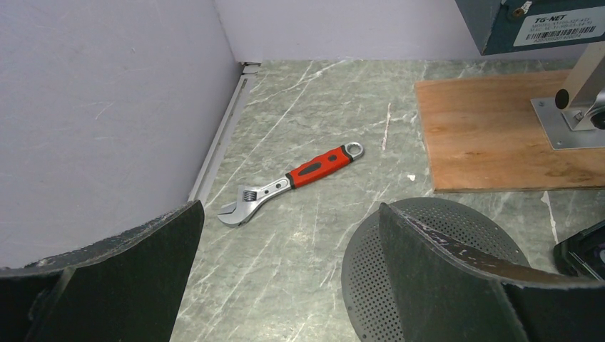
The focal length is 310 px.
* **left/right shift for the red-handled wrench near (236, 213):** Left: 9.6cm.
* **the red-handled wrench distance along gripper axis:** 17.0cm.
